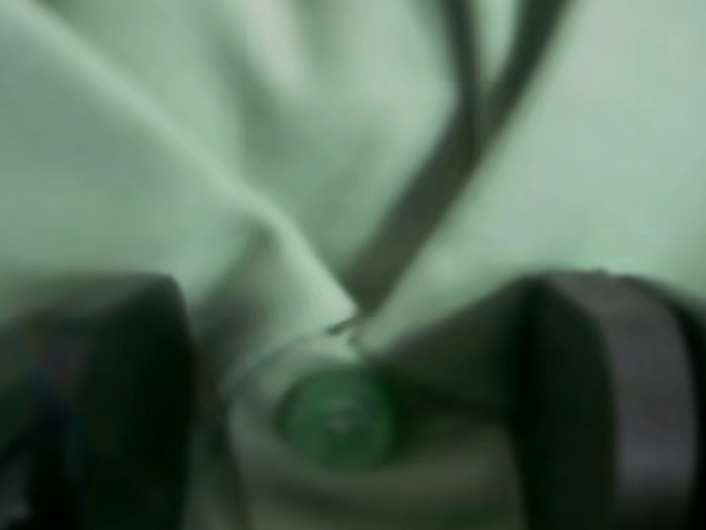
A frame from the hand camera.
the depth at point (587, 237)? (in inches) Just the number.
4.5

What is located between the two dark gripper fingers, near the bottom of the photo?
A round green button on pale green fabric is located between the two fingers.

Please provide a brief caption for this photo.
Close-up of a buttoned green garment

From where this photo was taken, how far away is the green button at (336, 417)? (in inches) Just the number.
4.3

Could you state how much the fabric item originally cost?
The photo cannot show its price.

